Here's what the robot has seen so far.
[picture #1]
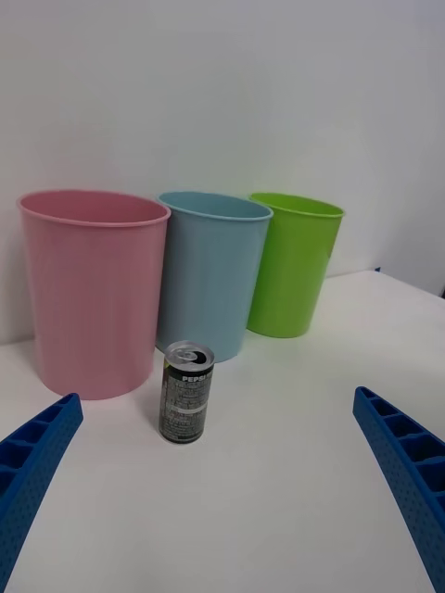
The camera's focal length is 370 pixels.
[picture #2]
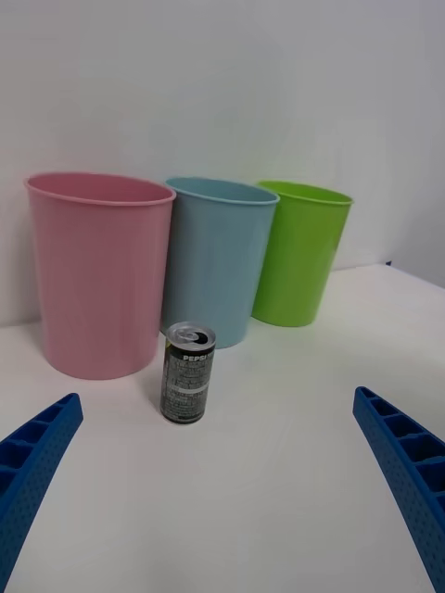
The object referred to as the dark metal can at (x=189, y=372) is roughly 4.4 in long.
